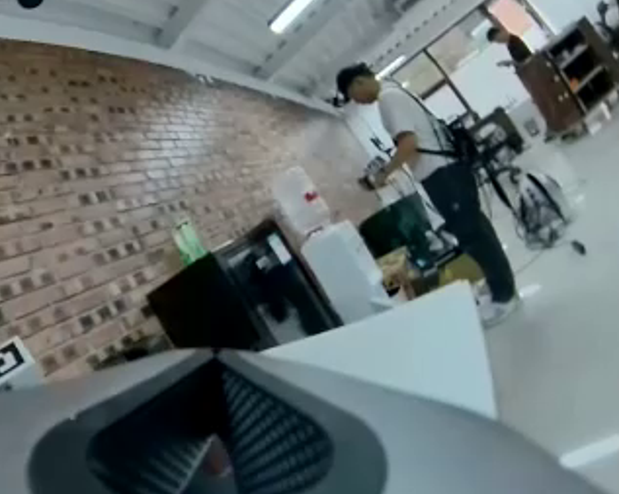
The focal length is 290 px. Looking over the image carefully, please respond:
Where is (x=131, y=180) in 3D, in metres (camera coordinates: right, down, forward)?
(-0.755, -0.282, 1.093)

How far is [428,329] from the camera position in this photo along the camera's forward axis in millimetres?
498

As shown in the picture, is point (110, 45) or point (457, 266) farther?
point (457, 266)

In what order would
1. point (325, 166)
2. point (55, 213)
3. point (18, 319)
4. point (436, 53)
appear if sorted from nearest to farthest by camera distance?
1. point (18, 319)
2. point (55, 213)
3. point (325, 166)
4. point (436, 53)

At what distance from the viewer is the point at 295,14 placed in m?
2.10

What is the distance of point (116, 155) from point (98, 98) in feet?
1.22

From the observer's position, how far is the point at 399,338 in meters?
0.53

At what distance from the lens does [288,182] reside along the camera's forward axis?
5.945 feet

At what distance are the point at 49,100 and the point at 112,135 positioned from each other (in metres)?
0.33

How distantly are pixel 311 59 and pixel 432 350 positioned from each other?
4462 millimetres

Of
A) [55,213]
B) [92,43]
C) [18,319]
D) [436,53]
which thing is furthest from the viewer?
[436,53]

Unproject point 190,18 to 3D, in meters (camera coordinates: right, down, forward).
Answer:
(-0.804, -1.759, 1.737)

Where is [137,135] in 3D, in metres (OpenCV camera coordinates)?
(-0.828, -0.553, 1.220)

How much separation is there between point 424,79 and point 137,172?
6.04 m

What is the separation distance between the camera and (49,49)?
2.942 ft

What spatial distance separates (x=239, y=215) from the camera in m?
1.64

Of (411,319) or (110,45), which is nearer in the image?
(411,319)

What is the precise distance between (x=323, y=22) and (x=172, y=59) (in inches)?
79.53

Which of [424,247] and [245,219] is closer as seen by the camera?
[245,219]

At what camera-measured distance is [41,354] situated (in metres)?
0.58

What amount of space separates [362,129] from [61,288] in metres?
5.83

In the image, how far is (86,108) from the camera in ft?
3.29

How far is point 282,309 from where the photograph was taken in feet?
2.97
